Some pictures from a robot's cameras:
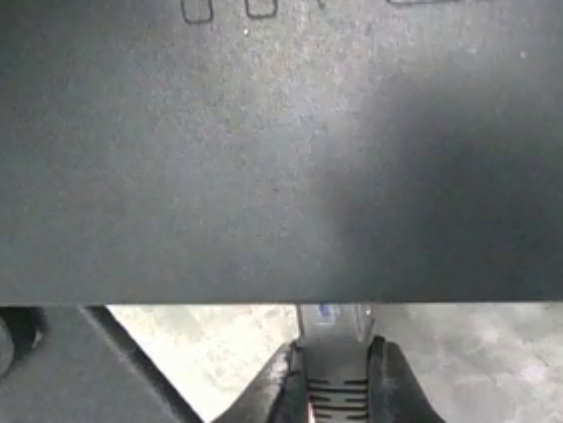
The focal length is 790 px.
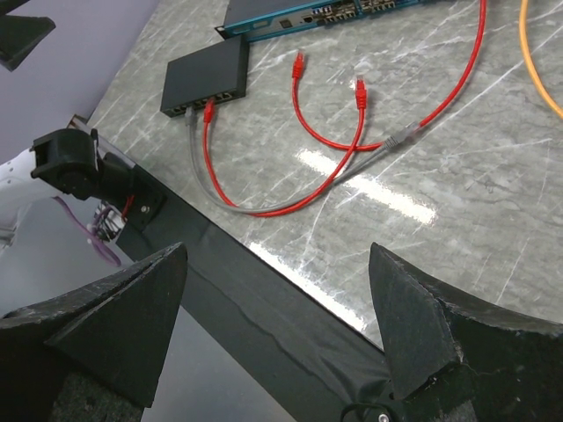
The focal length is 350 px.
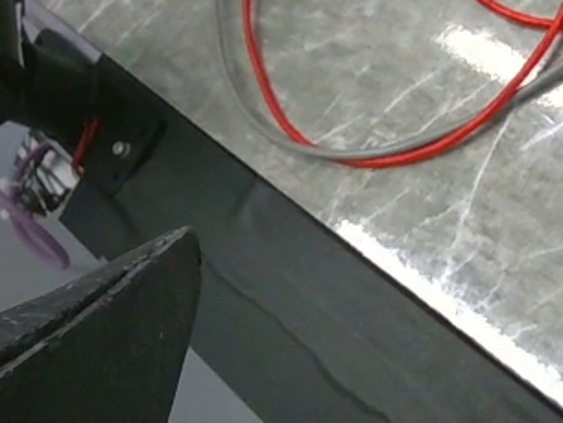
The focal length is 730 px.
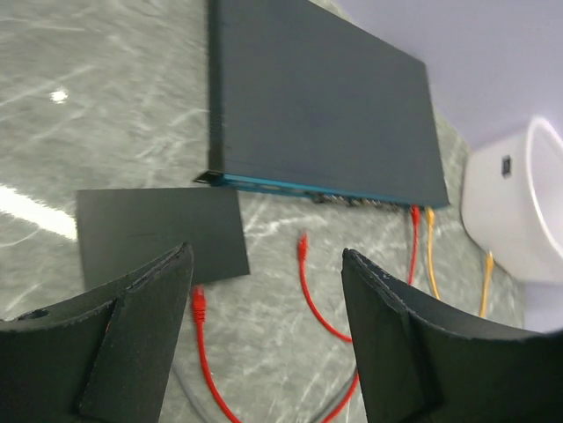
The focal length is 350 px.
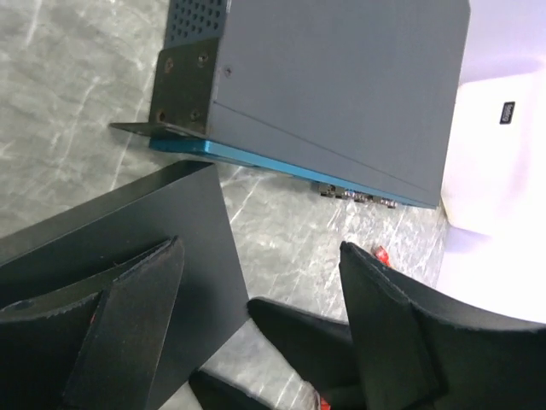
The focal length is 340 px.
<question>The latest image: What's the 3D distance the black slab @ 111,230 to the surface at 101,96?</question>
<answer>Just about 6 centimeters.</answer>
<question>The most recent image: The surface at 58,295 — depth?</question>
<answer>The camera is 8 centimeters from the surface at 58,295.</answer>
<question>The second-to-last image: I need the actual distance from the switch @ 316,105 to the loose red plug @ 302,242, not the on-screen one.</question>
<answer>19 centimeters or so.</answer>
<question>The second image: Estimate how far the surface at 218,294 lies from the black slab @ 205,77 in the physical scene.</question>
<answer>34 centimeters</answer>
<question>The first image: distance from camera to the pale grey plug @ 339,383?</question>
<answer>The camera is 14 centimeters from the pale grey plug @ 339,383.</answer>
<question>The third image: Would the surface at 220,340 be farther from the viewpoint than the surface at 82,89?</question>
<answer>no</answer>
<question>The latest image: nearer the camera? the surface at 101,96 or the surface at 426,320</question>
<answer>Going with the surface at 426,320.</answer>
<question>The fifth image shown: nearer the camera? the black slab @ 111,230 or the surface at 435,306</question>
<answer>The surface at 435,306, by the look of it.</answer>
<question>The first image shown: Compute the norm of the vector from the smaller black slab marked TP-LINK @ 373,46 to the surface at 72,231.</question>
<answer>That's roughly 6 centimeters.</answer>
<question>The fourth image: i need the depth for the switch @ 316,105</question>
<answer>The switch @ 316,105 sits about 47 centimeters away.</answer>
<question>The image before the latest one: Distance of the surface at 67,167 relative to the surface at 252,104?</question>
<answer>Just about 20 centimeters.</answer>
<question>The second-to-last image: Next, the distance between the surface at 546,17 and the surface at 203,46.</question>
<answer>Approximately 55 centimeters.</answer>
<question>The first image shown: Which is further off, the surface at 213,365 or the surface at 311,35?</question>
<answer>My answer is the surface at 213,365.</answer>
